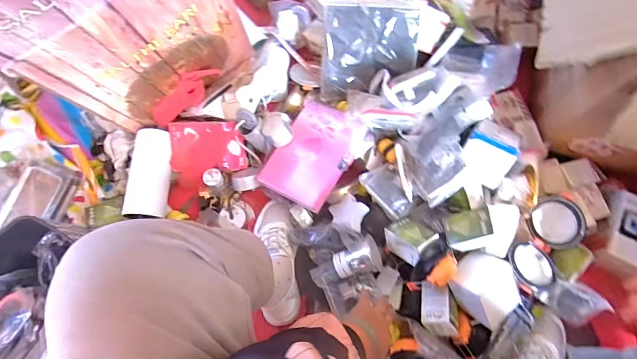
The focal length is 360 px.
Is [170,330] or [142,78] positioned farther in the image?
[142,78]

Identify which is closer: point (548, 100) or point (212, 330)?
point (212, 330)

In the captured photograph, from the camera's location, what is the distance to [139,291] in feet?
0.948

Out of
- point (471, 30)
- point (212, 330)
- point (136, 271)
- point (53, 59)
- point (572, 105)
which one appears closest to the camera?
point (136, 271)

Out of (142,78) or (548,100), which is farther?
(548,100)

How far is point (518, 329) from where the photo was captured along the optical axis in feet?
2.165

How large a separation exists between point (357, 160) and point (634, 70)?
46.2cm

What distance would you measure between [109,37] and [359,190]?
0.486 meters

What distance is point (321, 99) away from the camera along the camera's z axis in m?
0.813

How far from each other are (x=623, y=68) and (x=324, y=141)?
0.503 meters

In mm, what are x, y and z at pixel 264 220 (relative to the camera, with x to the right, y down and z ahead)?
(-109, 82, 725)

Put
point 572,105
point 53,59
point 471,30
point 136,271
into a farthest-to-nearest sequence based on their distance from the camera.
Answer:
point 471,30
point 572,105
point 53,59
point 136,271

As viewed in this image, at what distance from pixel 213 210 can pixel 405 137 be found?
1.399 feet

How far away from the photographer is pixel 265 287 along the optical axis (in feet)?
1.775

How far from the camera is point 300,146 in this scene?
2.406 ft

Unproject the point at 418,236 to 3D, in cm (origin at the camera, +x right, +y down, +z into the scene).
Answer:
(17.1, 9.8, 61.5)

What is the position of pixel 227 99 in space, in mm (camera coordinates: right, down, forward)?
(-190, -166, 750)

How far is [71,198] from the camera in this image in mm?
746

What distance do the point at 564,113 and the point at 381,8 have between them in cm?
41.6

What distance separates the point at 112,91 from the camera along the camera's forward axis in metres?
0.583

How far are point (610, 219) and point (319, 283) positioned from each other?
58.4cm

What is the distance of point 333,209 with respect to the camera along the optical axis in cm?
71.4

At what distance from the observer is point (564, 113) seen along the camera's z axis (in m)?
0.709
